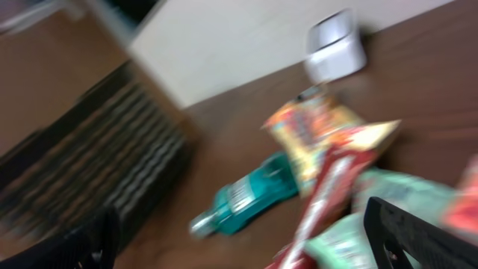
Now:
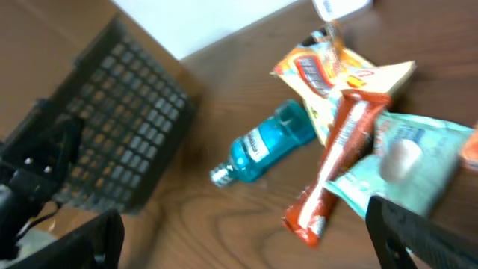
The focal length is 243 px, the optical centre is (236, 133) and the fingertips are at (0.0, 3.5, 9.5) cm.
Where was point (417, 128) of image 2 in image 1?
[400, 188]
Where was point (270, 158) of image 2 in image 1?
[253, 210]
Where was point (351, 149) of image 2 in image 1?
[332, 206]
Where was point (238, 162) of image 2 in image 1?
[219, 212]
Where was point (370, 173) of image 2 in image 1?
[349, 234]
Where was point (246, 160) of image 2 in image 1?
[227, 211]
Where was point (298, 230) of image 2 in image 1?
out of view
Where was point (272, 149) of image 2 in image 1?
[255, 201]
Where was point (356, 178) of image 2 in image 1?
[336, 238]
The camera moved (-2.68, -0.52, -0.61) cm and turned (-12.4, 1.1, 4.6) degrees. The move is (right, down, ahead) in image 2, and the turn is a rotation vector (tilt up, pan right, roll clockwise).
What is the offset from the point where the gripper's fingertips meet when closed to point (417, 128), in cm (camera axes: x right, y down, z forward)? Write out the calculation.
Same point in image 1: (400, 188)
Lens distortion: small
Without the rotation = (400, 188) rotated by (12.4, -1.1, -4.6) degrees = (392, 122)
Parallax in x = 392 - 417 = -25 px
Pixels from centre = 392 - 236 = 156 px
Depth = (focal length * move right - pixels from centre * move ahead) / parallax = (243 * (-2.68) - 156 * (-0.61)) / (-25) = (-651.24 - (-95.16)) / (-25) = -556.08 / (-25) = 22.2 cm
Right of the camera ~ 16.7 cm
Down from the camera ~ -0.4 cm
Offset = (right, down, depth) - fingertips = (16.7, -0.4, 22.2) - (0.0, 3.5, 9.5) = (16.7, -3.9, 12.7) cm
Would closing now pinch that exact spot? no
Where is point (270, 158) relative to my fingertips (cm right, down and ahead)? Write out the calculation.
Same point in image 1: (253, 210)
Lens distortion: small
Without the rotation = (253, 210) rotated by (12.4, -1.1, -4.6) degrees = (251, 154)
Parallax in x = 251 - 270 = -19 px
Pixels from centre = 251 - 236 = 15 px
Depth = (focal length * move right - pixels from centre * move ahead) / parallax = (243 * (-2.68) - 15 * (-0.61)) / (-19) = (-651.24 - (-9.15)) / (-19) = -642.09 / (-19) = 33.8 cm
Right of the camera = (x - centre x) * depth / focal length = (270 - 236) * 33.8 / 243 = 4.7 cm
Down from the camera = (y - centre y) * depth / focal length = (158 - 133) * 33.8 / 243 = 3.5 cm
Offset = (right, down, depth) - fingertips = (4.7, 3.5, 33.8) - (0.0, 3.5, 9.5) = (4.7, 0.0, 24.3) cm
Would closing now pinch that exact spot? no
